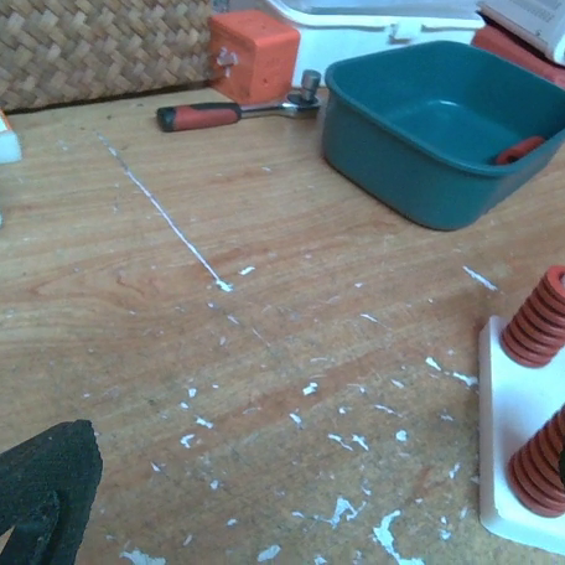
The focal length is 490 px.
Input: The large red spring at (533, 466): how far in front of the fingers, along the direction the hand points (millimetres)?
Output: 70
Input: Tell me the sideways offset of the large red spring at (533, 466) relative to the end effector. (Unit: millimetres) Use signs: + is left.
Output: -82
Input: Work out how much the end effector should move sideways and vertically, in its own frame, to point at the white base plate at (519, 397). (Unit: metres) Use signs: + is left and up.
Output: (-0.097, -0.091)
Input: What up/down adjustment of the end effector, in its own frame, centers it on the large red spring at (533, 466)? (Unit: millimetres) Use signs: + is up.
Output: -82
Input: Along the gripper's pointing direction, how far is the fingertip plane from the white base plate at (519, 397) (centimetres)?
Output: 12.4
